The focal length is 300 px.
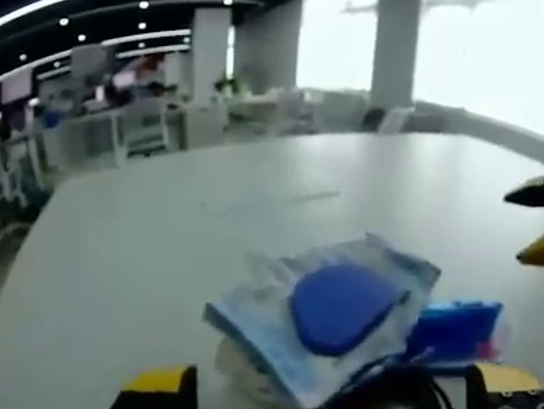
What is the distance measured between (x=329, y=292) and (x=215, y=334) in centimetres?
13.9

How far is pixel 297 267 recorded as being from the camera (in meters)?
0.270

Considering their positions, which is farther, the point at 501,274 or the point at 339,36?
the point at 339,36

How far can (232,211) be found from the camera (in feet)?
1.891

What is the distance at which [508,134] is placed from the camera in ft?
5.904

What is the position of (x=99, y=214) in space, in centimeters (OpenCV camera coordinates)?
(-40.1, 0.8, 60.2)

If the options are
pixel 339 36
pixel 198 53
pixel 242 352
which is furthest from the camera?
pixel 198 53

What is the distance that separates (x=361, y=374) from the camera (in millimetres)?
180

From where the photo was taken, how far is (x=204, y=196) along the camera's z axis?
65.6cm

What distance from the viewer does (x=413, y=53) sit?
2499mm

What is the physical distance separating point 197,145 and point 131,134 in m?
0.741

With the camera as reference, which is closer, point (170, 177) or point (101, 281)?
point (101, 281)

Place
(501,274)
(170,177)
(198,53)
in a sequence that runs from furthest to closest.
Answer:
(198,53), (170,177), (501,274)

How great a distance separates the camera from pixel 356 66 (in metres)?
3.367

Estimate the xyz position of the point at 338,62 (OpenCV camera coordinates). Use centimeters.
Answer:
(80.5, -196.1, 364.3)

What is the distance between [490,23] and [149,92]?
17.888 ft

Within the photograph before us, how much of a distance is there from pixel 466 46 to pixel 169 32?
5352 mm

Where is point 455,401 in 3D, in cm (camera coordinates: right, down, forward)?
(16.1, 17.8, 18.7)

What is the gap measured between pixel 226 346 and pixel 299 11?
508.8 centimetres

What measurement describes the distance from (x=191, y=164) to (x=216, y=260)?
22.15 inches

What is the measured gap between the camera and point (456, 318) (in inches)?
9.51

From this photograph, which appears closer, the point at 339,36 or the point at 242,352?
the point at 242,352

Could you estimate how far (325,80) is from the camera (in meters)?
3.940
